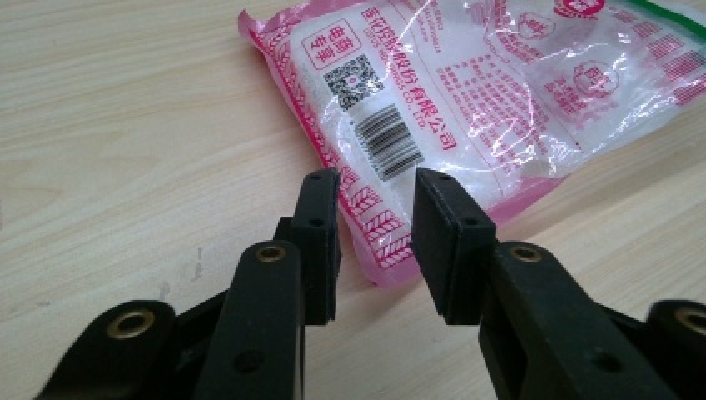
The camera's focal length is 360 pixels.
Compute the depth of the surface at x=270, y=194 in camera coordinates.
About 16.6 cm

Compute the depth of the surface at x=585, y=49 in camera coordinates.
About 17.9 cm

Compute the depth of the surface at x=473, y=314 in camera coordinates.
About 8.5 cm

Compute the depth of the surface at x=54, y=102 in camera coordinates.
About 17.8 cm

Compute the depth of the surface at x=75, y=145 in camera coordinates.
About 16.9 cm

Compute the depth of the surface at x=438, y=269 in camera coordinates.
About 8.7 cm

